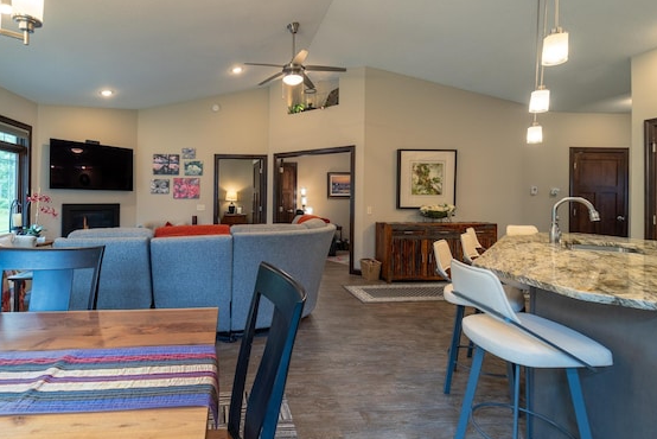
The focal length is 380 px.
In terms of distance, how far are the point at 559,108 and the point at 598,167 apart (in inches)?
49.5

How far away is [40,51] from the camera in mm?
4107

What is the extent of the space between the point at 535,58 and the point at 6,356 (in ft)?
17.8

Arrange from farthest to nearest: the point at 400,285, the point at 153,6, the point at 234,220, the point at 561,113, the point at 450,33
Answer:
1. the point at 234,220
2. the point at 561,113
3. the point at 400,285
4. the point at 450,33
5. the point at 153,6

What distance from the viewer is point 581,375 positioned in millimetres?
1596

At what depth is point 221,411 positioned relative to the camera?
82.5 inches

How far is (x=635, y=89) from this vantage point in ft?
13.5

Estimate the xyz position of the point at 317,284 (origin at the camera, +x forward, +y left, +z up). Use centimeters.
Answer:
(355, 11, -60)

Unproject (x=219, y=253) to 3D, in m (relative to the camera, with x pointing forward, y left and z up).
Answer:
(3.00, 0.86, -0.27)

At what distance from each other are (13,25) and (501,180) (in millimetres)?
6521

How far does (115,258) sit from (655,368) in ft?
10.3

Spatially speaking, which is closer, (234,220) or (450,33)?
(450,33)

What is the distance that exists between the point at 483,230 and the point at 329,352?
12.0 feet

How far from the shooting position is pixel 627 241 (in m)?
2.77

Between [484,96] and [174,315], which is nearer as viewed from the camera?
[174,315]

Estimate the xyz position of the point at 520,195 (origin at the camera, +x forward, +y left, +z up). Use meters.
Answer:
(6.26, -3.19, 0.41)

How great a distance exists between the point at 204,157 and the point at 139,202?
1.43 metres

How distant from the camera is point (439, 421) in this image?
2.04 meters

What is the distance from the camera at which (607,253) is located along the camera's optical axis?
2.09 m

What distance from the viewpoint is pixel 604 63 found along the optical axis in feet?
14.4

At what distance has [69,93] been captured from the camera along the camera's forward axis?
5558 millimetres

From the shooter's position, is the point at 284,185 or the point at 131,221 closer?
the point at 131,221

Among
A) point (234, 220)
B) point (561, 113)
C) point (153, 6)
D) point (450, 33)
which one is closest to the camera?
point (153, 6)
